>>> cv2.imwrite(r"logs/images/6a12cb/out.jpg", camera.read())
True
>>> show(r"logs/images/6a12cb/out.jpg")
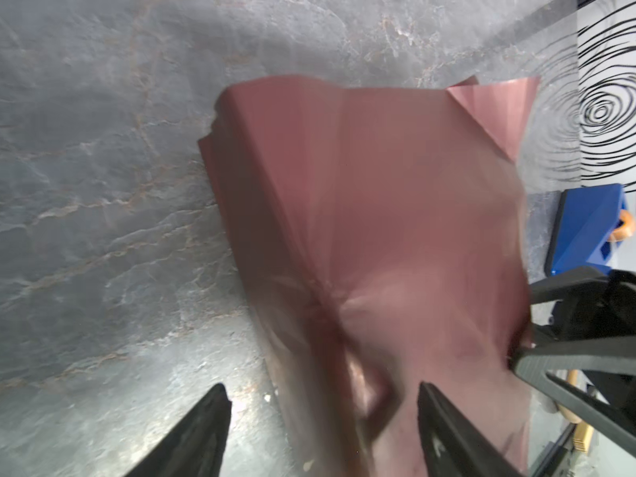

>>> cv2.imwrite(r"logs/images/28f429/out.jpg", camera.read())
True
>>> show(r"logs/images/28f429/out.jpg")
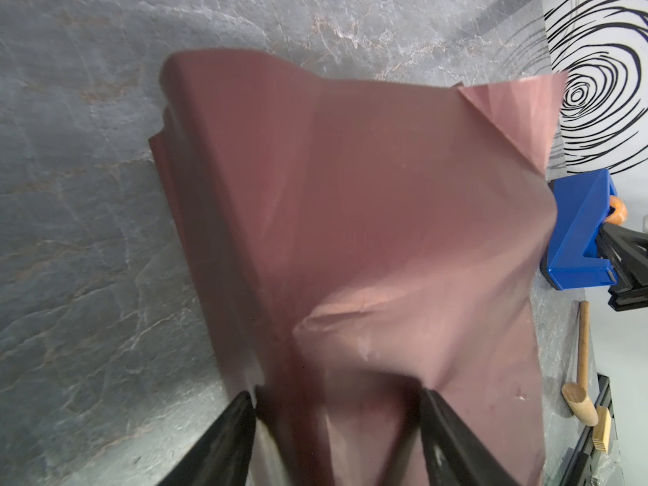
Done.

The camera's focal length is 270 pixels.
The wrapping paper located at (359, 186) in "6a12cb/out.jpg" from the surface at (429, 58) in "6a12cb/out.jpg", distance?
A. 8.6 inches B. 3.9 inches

A

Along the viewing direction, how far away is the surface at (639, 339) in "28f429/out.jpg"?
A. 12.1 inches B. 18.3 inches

B

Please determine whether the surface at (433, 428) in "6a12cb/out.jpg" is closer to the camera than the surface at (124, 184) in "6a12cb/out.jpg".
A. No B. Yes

B

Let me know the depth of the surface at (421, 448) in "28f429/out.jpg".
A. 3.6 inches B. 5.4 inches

A

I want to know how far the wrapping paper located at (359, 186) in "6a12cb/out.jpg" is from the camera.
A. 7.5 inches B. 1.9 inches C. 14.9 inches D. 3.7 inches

D

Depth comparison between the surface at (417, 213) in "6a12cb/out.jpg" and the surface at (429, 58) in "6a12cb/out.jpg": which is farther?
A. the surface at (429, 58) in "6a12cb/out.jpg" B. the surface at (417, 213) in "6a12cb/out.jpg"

A

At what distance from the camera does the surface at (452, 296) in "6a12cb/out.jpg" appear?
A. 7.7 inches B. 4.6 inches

B

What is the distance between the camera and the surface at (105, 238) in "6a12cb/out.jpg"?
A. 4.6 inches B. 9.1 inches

A

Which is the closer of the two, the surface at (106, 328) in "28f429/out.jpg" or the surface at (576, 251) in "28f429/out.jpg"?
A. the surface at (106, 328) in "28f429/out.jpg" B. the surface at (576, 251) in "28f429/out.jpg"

A

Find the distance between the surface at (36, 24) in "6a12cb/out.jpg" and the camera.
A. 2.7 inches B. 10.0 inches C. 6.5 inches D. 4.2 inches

D

